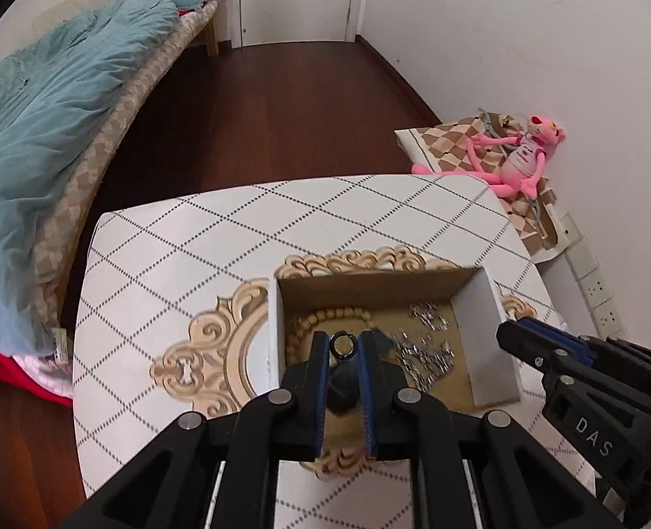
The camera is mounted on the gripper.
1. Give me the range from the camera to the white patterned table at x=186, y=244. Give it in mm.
305 millimetres
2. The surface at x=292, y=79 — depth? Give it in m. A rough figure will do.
1.42 metres
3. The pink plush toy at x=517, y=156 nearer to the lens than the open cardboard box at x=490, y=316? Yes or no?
no
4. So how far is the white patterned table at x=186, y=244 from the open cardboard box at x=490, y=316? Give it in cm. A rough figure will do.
32 centimetres
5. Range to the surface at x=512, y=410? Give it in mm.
229 millimetres
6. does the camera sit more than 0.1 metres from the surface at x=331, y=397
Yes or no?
yes
